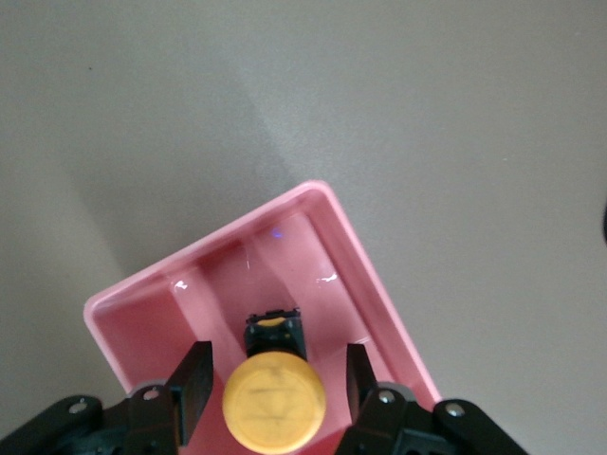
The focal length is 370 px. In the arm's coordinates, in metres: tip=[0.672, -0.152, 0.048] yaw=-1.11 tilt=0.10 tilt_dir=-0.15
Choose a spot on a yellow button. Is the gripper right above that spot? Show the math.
Yellow button: at (275, 403)
Spot straight below the gripper: (281, 362)
Offset right in the image ≈ -0.002 m
Offset up in the image ≈ -0.004 m
Image right, in the arm's axes = (cos(yaw), sin(yaw)) = (cos(-1.11), sin(-1.11)) = (0.445, -0.896)
Image up, in the arm's axes = (-sin(yaw), cos(yaw)) = (0.896, 0.445)
Move = offset right * image right + offset up * image up = -0.002 * (0.445, -0.896) + (-0.004) * (0.896, 0.445) = (-0.004, 0.000) m
Goal = tip + move = (0.672, -0.152) + (-0.004, 0.000) = (0.668, -0.152) m
Distance to move = sqrt((-0.004)^2 + 0.000^2) = 0.004 m
Lined up (within 0.02 m)? 0.004 < 0.02, so yes
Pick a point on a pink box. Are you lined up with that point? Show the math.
Pink box: at (291, 253)
Spot straight below the gripper: (281, 362)
Offset right in the image ≈ 0.007 m
Offset up in the image ≈ 0.043 m
Image right, in the arm's axes = (cos(yaw), sin(yaw)) = (cos(-1.11), sin(-1.11)) = (0.445, -0.896)
Image up, in the arm's axes = (-sin(yaw), cos(yaw)) = (0.896, 0.445)
Move = offset right * image right + offset up * image up = 0.007 * (0.445, -0.896) + 0.043 * (0.896, 0.445) = (0.042, 0.013) m
Goal = tip + move = (0.672, -0.152) + (0.042, 0.013) = (0.714, -0.139) m
Distance to move = sqrt(0.042^2 + 0.013^2) = 0.044 m
Lined up (within 0.02 m)? 0.044 >= 0.02, so no
